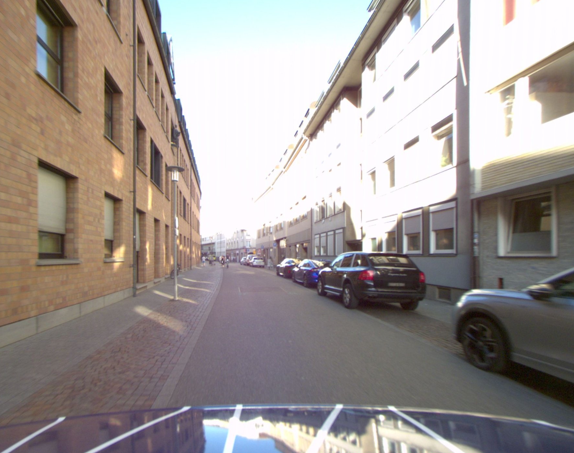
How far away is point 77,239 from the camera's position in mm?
6564

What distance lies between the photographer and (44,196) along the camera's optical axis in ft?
19.1

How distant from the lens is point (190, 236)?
3160 centimetres

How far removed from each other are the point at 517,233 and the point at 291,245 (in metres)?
27.3

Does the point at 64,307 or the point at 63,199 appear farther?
the point at 63,199

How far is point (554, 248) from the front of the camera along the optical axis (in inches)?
284

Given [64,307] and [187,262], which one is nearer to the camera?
[64,307]

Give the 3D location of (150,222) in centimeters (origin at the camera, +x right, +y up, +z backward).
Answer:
(-654, 21, -1320)

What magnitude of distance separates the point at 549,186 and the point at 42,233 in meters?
10.5

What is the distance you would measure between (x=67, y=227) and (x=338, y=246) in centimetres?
1564

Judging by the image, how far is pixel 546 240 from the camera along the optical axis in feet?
25.1

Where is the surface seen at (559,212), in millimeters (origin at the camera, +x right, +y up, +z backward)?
(5519, 230, -7260)

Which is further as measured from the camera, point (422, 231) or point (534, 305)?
point (422, 231)

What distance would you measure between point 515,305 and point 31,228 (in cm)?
776

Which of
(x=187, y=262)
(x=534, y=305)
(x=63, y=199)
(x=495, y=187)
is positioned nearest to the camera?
(x=534, y=305)

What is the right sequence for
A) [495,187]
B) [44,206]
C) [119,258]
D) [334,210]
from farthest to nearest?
1. [334,210]
2. [119,258]
3. [495,187]
4. [44,206]

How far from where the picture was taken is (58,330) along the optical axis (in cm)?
558

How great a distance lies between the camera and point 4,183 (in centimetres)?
442

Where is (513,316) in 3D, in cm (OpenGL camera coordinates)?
(266, -111, -397)

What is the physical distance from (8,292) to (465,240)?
36.5 ft

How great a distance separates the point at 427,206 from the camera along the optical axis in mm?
11277

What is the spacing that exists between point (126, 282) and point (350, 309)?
7602 mm

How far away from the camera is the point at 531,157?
7.71 meters
